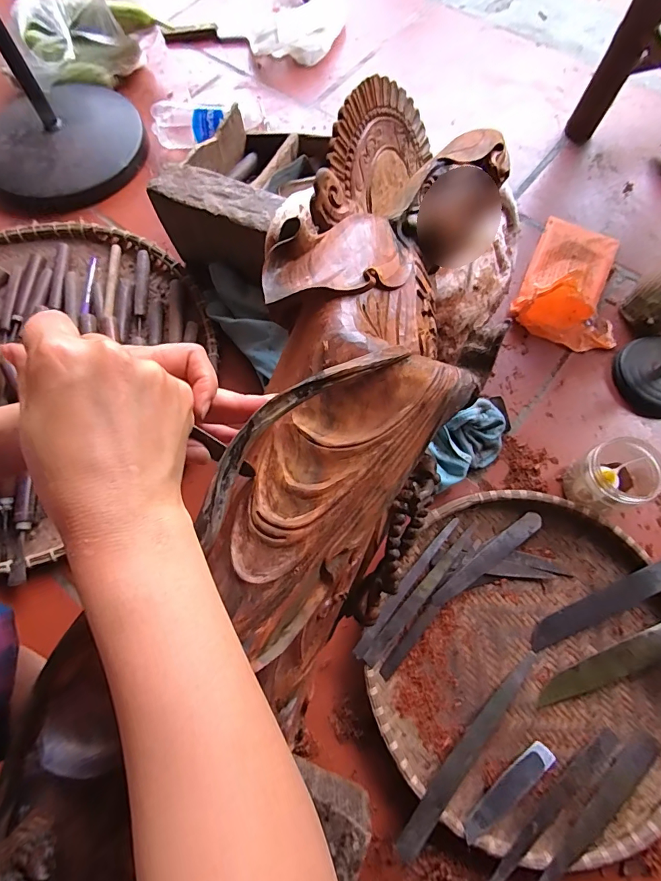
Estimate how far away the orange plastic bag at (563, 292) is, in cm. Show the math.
Endpoints: (563, 220), (563, 347)
Actual size: about 17.9 cm
Apparent size = 347 - 220 = 127 px
Focal length: about 420 px
Distance from the camera = focal length * actual size / apparent size = 420 * 17.9 / 127 = 59.2 cm
